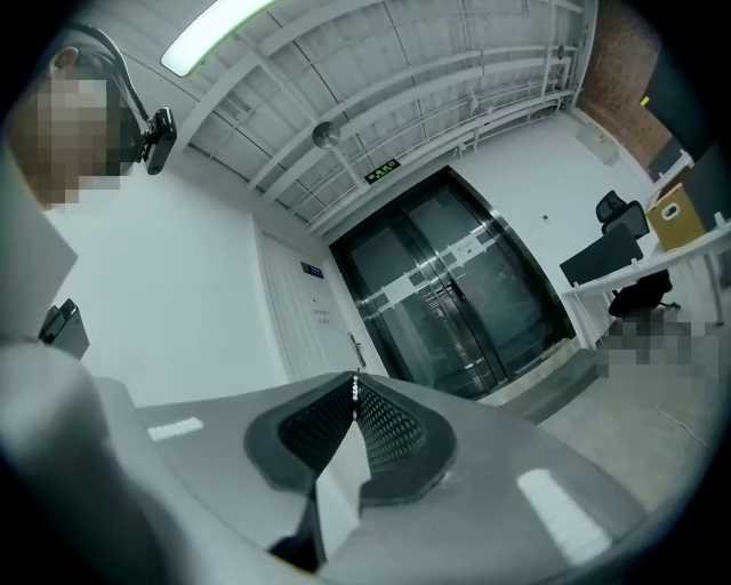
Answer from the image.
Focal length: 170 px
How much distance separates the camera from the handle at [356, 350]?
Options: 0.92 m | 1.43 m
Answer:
1.43 m
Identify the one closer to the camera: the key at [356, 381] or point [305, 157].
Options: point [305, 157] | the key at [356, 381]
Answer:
the key at [356, 381]
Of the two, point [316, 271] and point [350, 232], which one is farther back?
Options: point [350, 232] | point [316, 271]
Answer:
point [350, 232]
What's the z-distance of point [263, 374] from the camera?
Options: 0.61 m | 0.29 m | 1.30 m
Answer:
0.61 m
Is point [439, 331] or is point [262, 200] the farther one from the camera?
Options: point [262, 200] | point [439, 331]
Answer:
point [439, 331]
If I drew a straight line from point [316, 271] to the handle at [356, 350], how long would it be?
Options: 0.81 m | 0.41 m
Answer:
0.81 m
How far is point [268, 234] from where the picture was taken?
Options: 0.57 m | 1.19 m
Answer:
1.19 m
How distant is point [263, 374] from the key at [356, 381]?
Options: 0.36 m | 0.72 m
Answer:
0.72 m
